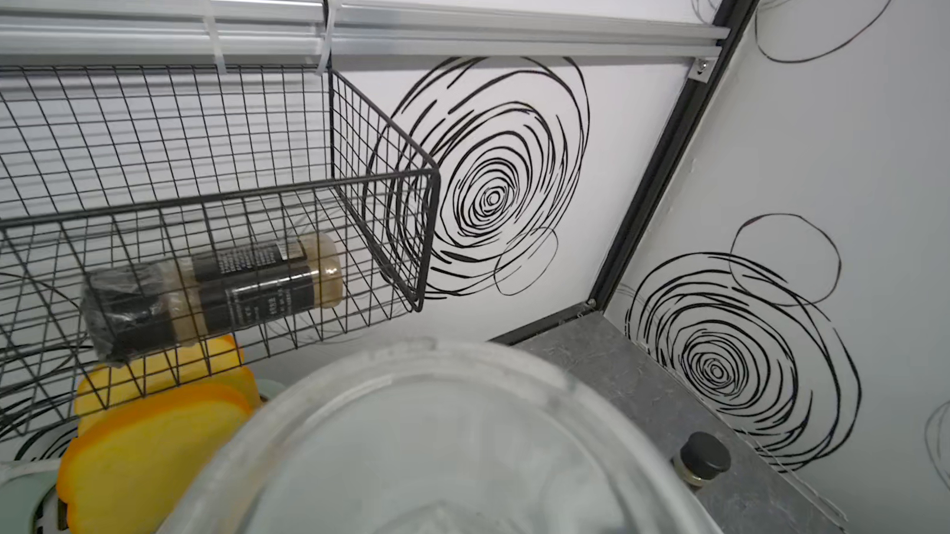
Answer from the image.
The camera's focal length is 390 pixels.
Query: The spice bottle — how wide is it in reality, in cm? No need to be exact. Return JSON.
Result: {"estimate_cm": 4}
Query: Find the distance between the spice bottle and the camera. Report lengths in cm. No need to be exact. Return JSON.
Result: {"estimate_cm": 18}
